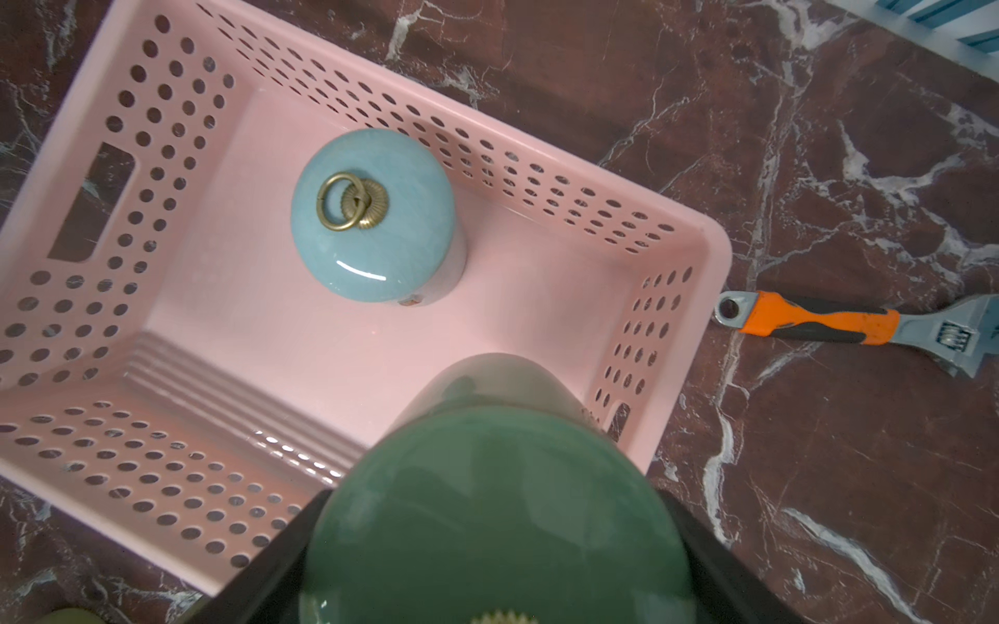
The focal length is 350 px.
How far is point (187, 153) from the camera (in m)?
0.24
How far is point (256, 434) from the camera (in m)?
0.25
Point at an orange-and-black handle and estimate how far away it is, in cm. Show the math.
Position in the image: (761, 313)
Endpoints: (804, 339), (809, 297)
Apparent size = √((809 - 804)² + (339 - 297)²) = 42 px
Real size ≈ 2.7 cm
Depth = focal length × real size / apparent size = 350 × 2.7 / 42 = 22.5 cm
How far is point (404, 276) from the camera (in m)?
0.17
